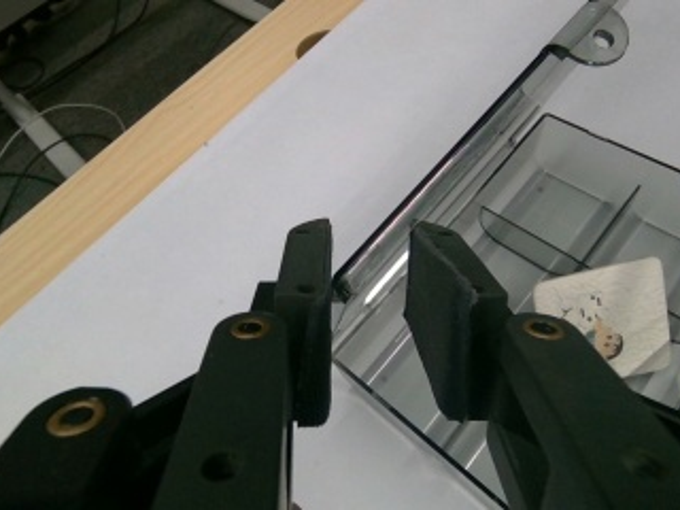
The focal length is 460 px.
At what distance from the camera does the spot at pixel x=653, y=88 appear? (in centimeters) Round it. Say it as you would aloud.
thirty-one centimetres
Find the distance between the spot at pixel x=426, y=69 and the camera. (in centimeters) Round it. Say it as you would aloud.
thirty-five centimetres
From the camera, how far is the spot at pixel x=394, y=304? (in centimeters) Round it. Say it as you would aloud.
twenty-six centimetres
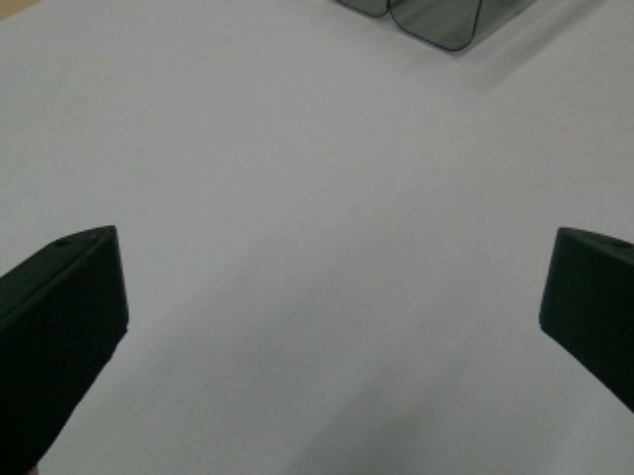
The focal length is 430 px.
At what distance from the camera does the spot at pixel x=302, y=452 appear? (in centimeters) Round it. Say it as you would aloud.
fourteen centimetres
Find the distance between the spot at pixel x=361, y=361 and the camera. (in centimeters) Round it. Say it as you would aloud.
sixteen centimetres
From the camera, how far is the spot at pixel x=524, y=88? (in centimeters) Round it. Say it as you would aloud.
twenty-three centimetres
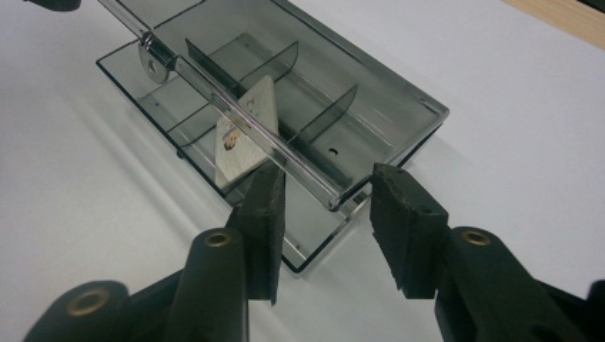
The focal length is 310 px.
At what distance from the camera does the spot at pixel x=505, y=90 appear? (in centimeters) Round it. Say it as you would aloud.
twenty-five centimetres
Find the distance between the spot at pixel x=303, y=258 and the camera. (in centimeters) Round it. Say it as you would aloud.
nineteen centimetres
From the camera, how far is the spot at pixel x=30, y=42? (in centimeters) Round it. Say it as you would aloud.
twenty-six centimetres
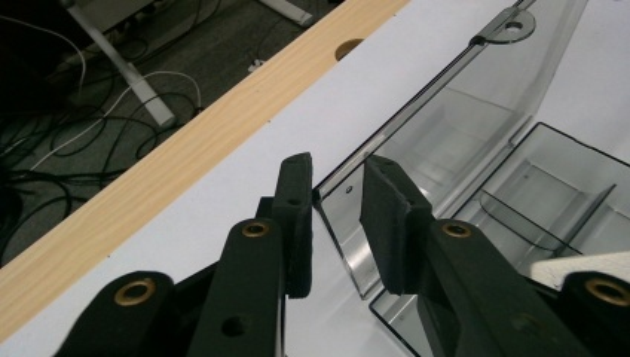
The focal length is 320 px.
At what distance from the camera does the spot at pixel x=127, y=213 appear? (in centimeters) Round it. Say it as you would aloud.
thirty-four centimetres
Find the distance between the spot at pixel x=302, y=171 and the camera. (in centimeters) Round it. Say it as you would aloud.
ten centimetres
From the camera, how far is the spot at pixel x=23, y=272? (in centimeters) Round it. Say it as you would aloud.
thirty-three centimetres
